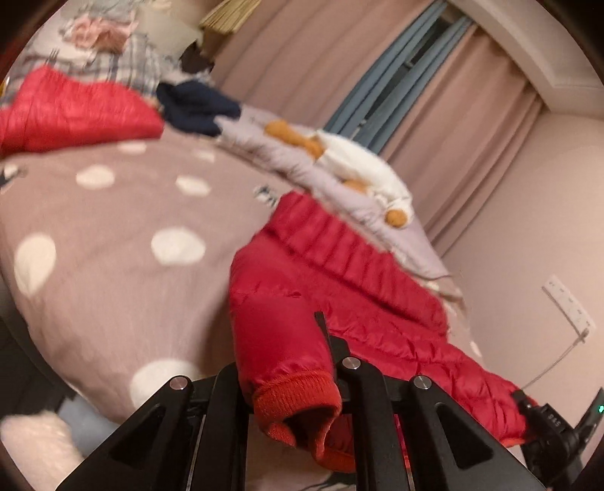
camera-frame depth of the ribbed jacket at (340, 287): 13.6 in.
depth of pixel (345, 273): 14.2 in.
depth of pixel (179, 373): 5.9 in.
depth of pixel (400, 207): 35.8 in.
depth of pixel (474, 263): 47.7 in.
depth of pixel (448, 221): 56.1 in.
